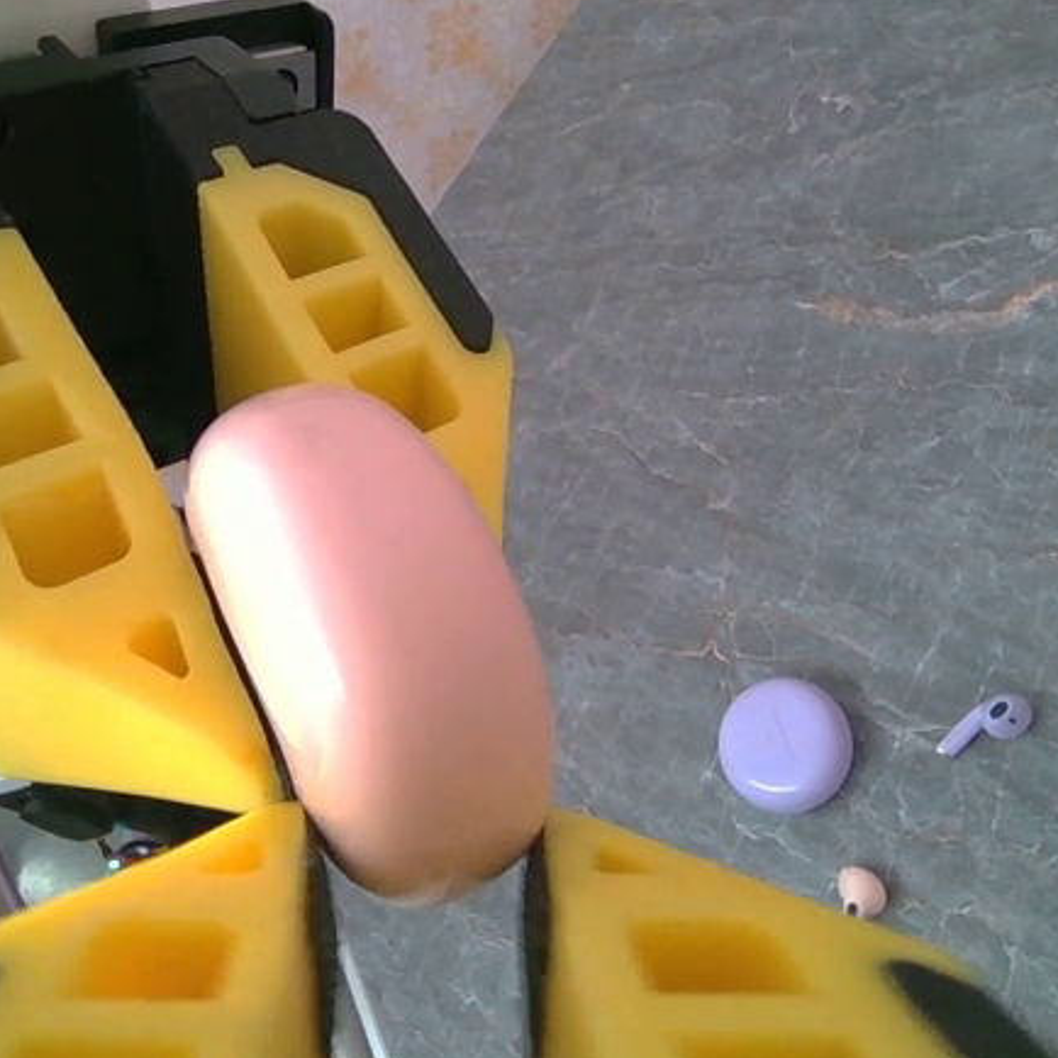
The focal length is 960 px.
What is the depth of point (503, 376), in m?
0.112
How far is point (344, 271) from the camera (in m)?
0.111
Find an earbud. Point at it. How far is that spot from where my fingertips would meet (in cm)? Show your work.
Where the fingertips would meet: at (437, 857), depth ≈ 9.3 cm
Earbud: at (1005, 715), depth ≈ 30.1 cm
Ahead = object depth - fingertip depth = 30.1 - 9.3 = 20.8 cm
Right of the fingertips ≈ 18.2 cm
Down from the fingertips ≈ 3.4 cm
Total distance = sqrt(ahead^2 + right^2 + down^2) = sqrt(20.8^2 + 18.2^2 + 3.4^2) = 27.8 cm
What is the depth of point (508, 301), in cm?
61.4
